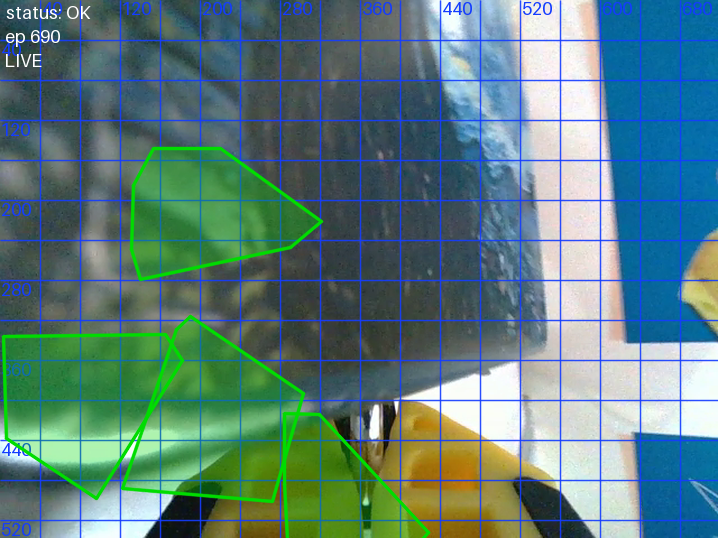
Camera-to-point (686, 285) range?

6.3in.

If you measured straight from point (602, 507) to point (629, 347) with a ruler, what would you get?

9.7in.

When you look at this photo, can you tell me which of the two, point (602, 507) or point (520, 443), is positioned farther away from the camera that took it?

Point (602, 507).

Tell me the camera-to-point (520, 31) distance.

21.1in.

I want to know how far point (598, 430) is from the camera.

23.7in.

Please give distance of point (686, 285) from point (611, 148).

17.1in.

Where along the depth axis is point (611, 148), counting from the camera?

20.6in.

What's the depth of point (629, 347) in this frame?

22.1in.

